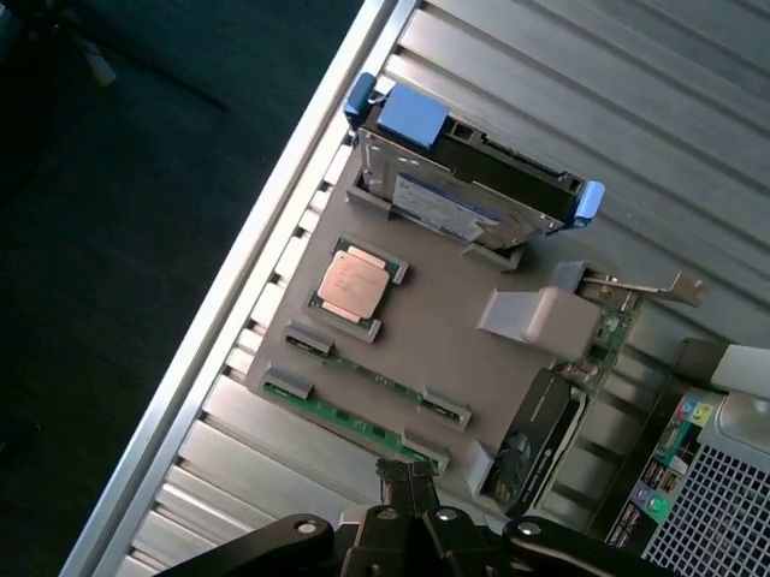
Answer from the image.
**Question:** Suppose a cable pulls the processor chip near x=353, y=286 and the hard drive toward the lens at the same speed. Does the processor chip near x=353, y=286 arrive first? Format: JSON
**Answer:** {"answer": "no"}

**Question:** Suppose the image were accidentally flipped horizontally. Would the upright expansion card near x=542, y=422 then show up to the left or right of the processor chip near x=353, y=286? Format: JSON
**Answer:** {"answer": "left"}

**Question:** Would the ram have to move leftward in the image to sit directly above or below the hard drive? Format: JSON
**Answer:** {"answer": "no"}

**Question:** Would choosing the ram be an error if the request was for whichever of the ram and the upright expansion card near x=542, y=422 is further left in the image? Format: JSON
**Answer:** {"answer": "no"}

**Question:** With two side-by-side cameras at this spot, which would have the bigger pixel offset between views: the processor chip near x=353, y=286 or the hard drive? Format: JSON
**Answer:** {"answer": "the hard drive"}

